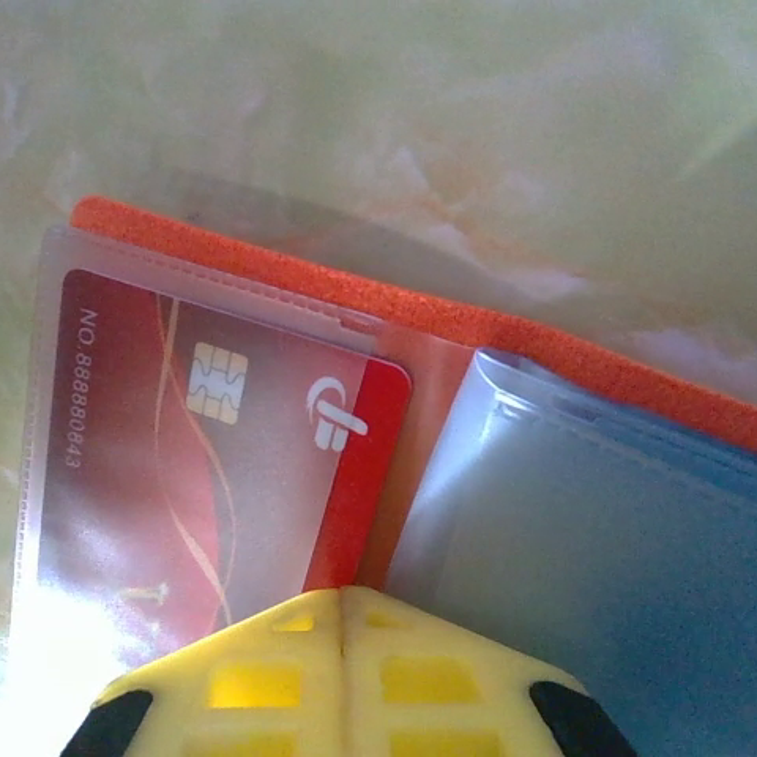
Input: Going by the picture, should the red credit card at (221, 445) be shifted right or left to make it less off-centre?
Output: right
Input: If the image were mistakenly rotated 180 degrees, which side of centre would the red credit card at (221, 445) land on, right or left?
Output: right
